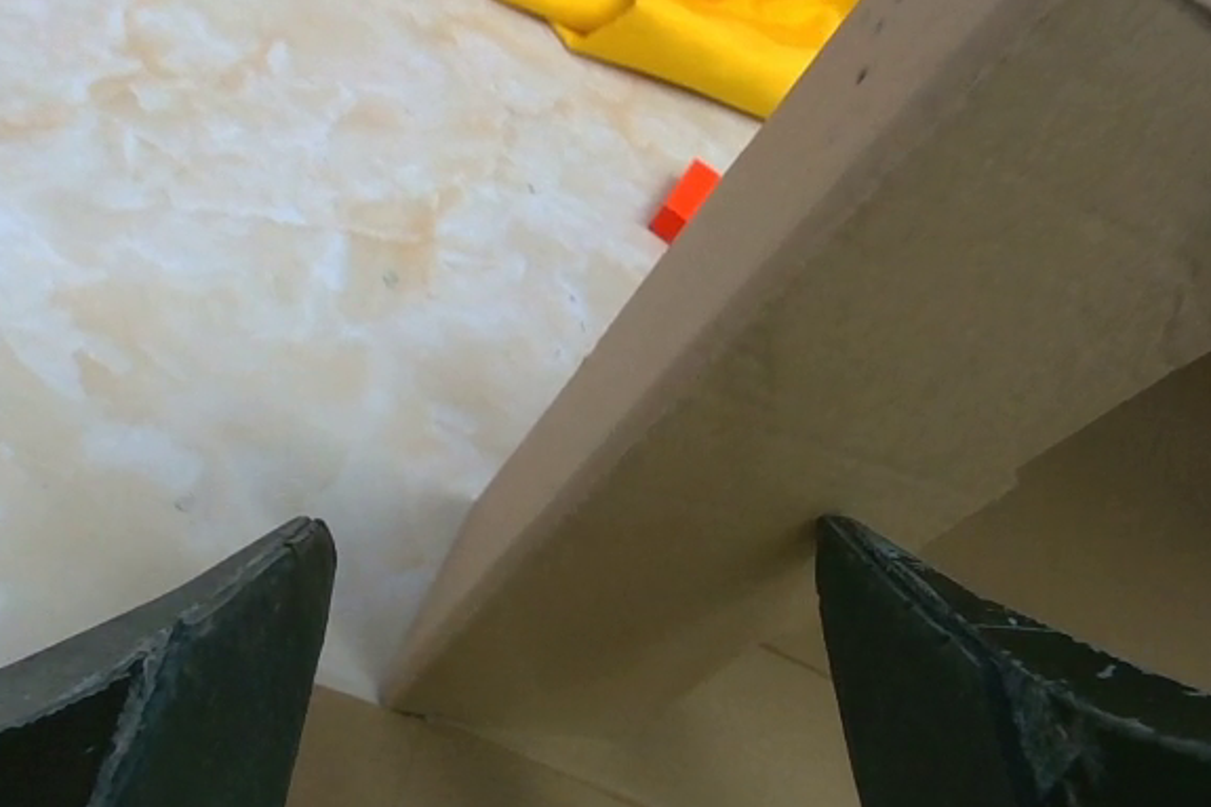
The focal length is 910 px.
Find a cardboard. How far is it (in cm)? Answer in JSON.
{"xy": [1054, 184], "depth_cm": 9.7}
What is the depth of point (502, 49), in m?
0.389
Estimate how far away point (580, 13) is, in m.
0.420
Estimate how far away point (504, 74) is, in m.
0.379
